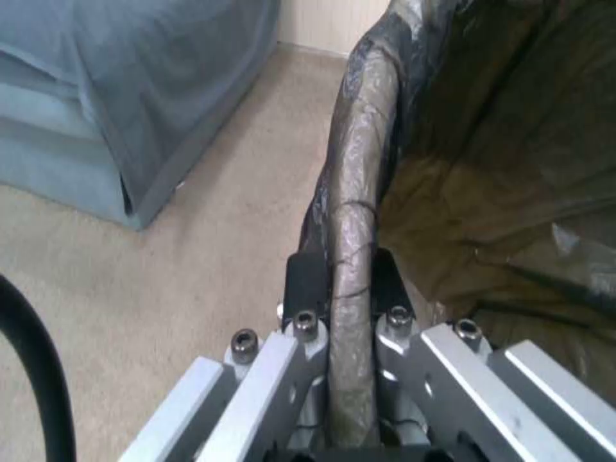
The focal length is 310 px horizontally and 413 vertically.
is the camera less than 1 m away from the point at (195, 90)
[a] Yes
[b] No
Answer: [a] Yes
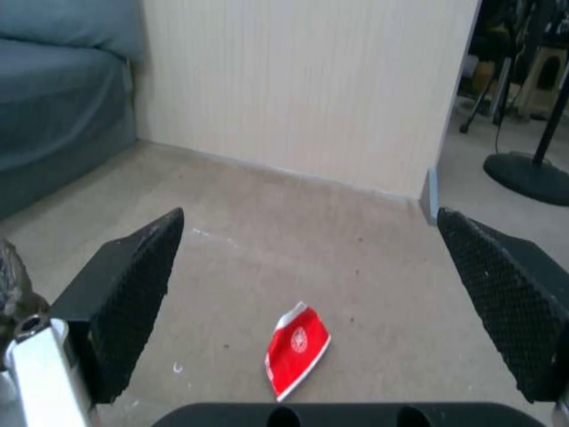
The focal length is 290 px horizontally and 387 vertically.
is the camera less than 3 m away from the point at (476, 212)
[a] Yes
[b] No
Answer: [a] Yes
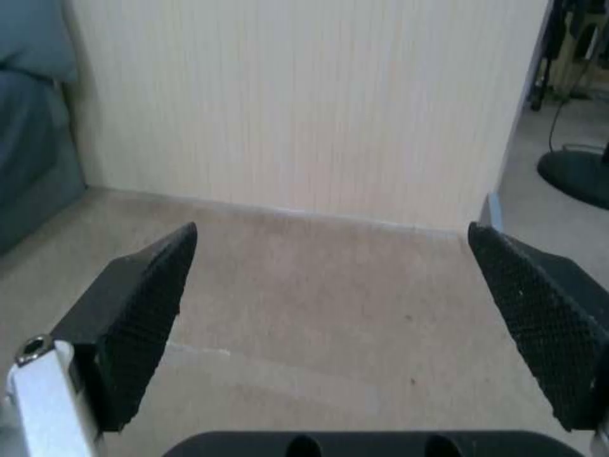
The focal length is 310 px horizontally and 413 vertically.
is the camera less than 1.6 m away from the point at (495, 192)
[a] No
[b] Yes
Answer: [b] Yes
